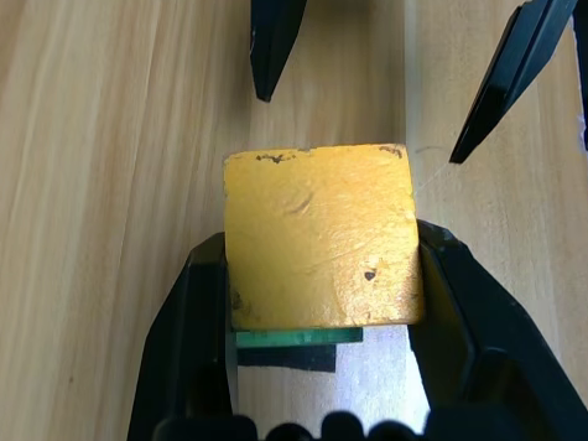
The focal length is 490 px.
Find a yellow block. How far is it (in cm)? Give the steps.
Location: (322, 229)
Edges: (225, 244), (415, 231)
Size in the image = sqrt((415 - 225)^2 + (244 - 231)^2) = 190 px
True size: about 4.3 cm
Distance = focal length * true size / size in the image = 490 * 4.3 / 190 = 11.1 cm
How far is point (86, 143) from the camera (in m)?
0.258
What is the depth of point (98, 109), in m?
0.263
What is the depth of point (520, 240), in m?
0.233
